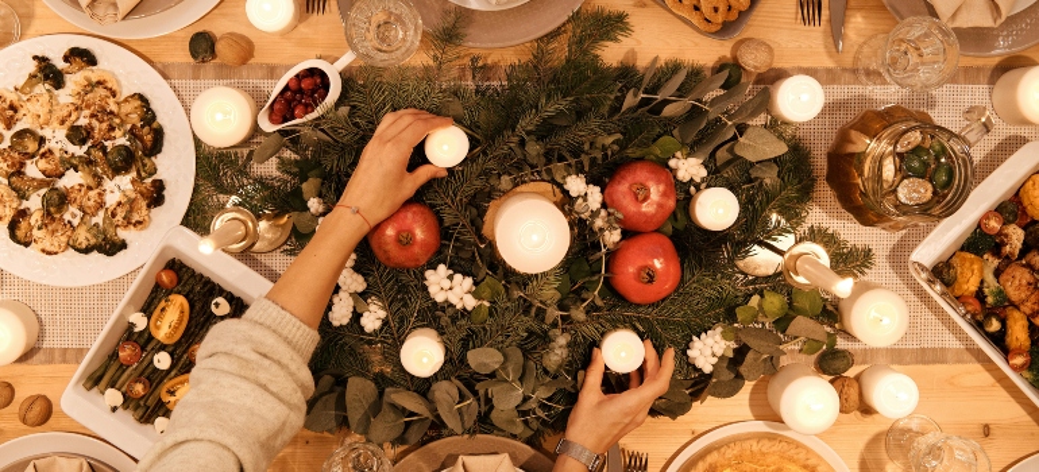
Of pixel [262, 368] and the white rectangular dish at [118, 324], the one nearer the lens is pixel [262, 368].
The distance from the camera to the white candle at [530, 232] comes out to 82.1 centimeters.
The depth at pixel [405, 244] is 91.1 centimeters.
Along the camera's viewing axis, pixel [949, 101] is 105.8 centimeters out.
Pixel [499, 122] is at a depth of 95.4 centimeters.
